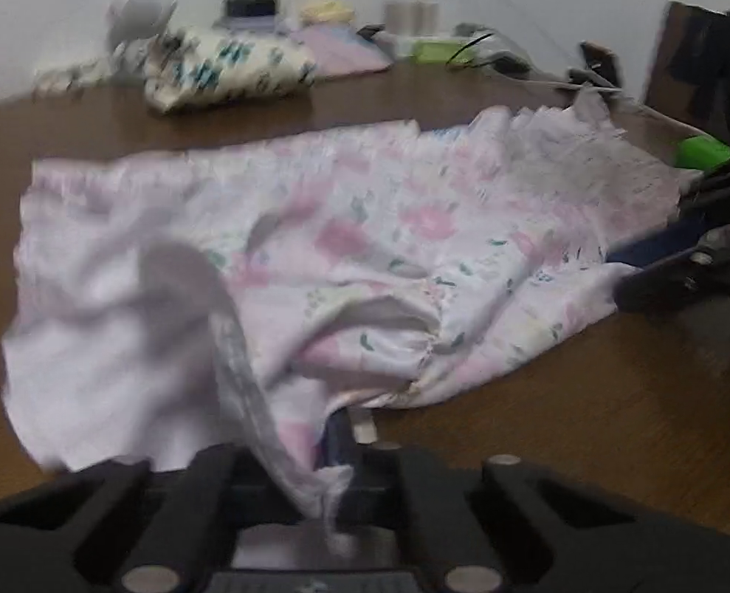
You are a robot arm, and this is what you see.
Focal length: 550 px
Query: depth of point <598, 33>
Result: About 45.0 inches.
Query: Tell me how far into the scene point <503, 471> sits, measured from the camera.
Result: Around 3.8 inches.
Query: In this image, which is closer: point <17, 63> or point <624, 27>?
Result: I'd say point <17, 63>.
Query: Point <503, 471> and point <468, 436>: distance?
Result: About 3.5 inches.
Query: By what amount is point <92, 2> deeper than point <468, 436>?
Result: Depth difference is 15.9 inches.
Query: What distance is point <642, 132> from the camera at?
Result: I'd estimate 21.9 inches.
